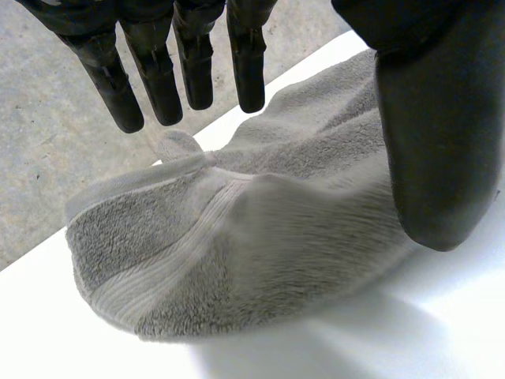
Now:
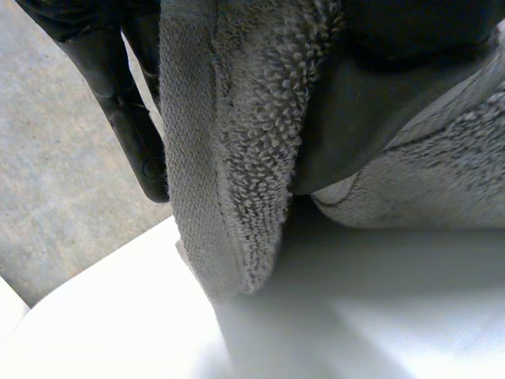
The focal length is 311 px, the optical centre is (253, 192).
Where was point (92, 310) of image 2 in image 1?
out of view
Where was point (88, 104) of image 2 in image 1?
out of view
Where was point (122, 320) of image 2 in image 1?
out of view
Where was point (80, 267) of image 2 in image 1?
out of view
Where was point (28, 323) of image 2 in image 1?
out of view
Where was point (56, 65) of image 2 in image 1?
out of view
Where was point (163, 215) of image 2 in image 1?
[34, 242]
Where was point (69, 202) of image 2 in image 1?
out of view
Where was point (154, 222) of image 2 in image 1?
[22, 251]
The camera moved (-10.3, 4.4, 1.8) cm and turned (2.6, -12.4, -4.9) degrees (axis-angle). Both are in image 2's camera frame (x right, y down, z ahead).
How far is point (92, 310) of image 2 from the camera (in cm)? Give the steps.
Same point in image 1: out of view, so can't triangulate
Estimated depth ≈ 37.3 cm
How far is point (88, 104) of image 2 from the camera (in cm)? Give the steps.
Same point in image 1: out of view, so can't triangulate
Estimated depth ≈ 54.7 cm
